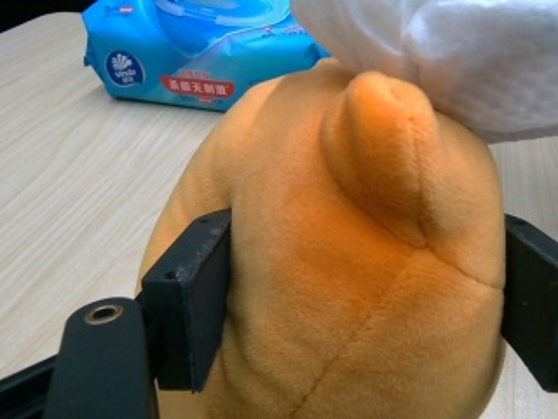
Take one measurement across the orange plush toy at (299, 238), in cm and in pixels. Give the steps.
Actual size: about 8.6 cm
Opposite edges: (152, 237), (503, 240)
Apparent size = sqrt((503 - 152)^2 + (240 - 237)^2) = 351 px
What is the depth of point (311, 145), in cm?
7.5
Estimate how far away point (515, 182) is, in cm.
24.8
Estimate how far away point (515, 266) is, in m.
0.08
